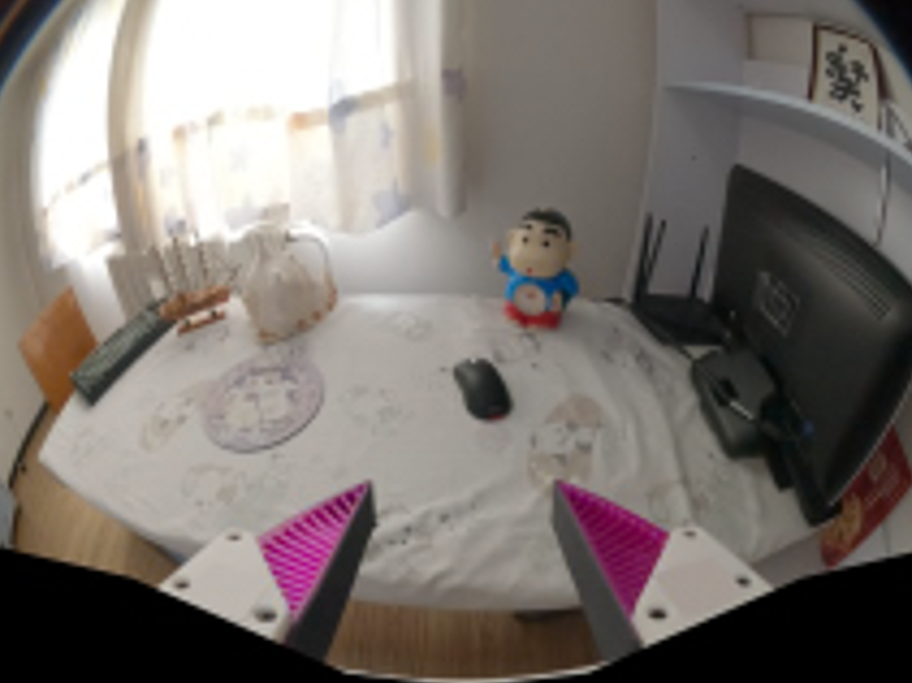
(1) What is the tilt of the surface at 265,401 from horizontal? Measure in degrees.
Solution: 1
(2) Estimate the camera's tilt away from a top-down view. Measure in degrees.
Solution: 53
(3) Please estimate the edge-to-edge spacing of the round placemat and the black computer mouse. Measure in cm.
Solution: 21
